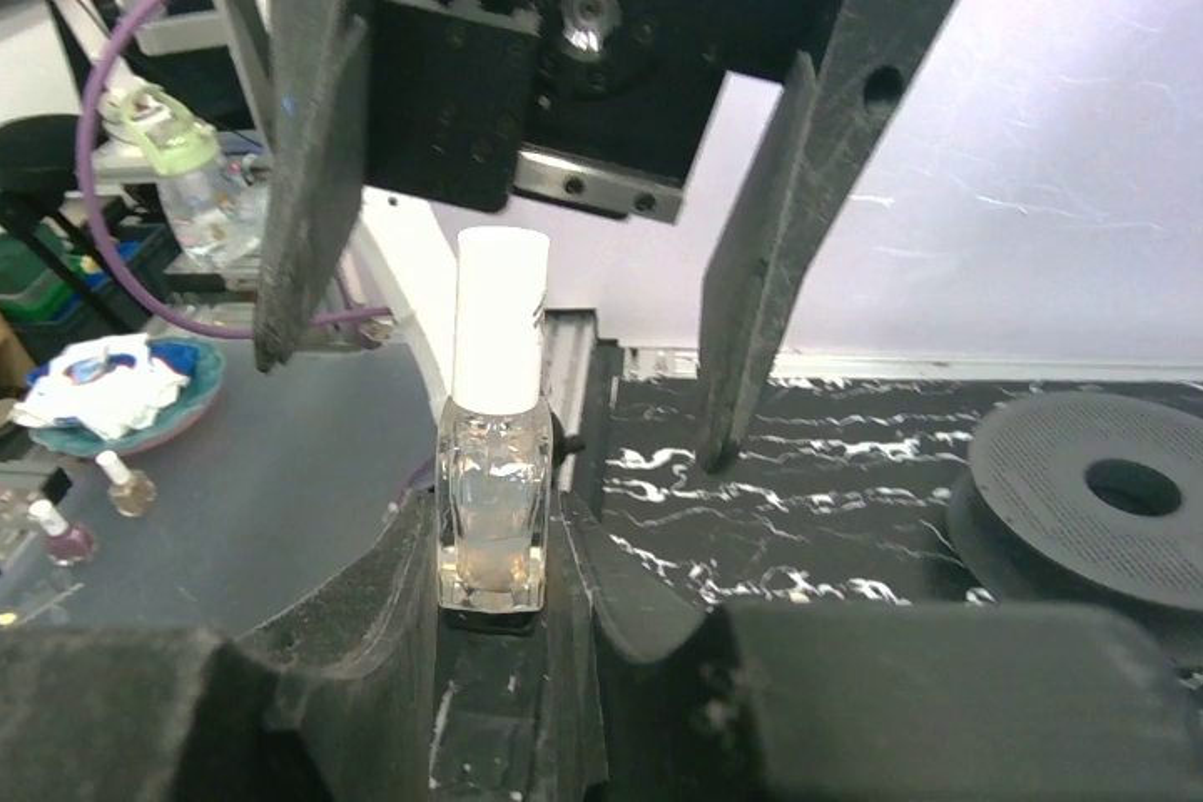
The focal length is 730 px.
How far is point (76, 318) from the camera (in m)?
2.08
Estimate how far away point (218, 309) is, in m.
0.97
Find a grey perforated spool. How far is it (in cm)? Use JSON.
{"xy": [1090, 460], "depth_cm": 51.7}
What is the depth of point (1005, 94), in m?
0.61
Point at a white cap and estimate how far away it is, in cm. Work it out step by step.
Position in the image: (500, 251)
Endpoints: (496, 414), (504, 227)
Apparent span = √((504 − 496)² + (414 − 227)²) = 187 px
True span ≈ 3.1 cm
Depth = focal length × true span / apparent span = 730 × 3.1 / 187 = 12.1 cm
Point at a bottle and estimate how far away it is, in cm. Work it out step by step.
Position in the image: (495, 421)
Endpoints: (489, 612), (501, 228)
Apparent span = √((501 − 489)² + (612 − 228)²) = 384 px
True span ≈ 6.8 cm
Depth = focal length × true span / apparent span = 730 × 6.8 / 384 = 12.9 cm
